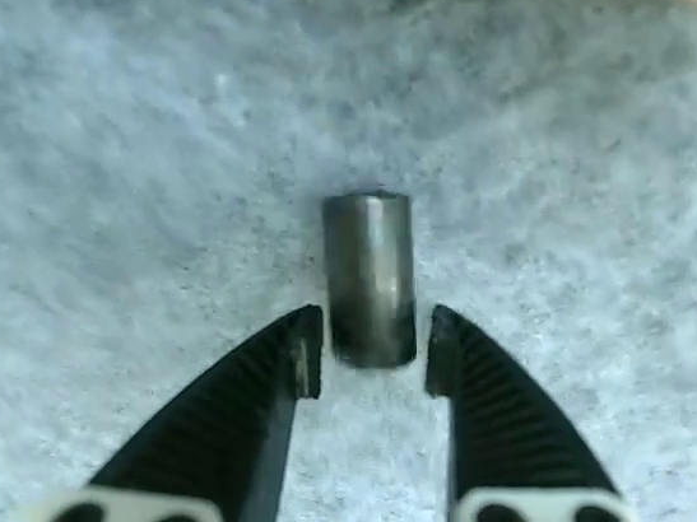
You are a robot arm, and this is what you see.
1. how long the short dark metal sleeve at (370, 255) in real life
3.7 centimetres
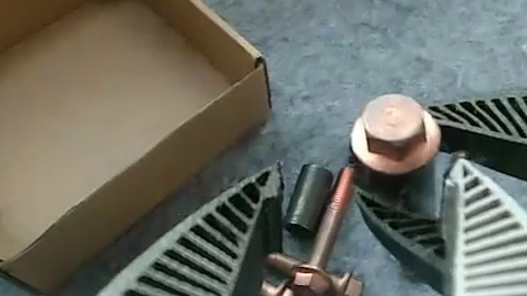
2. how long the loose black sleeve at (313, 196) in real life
3.7 centimetres
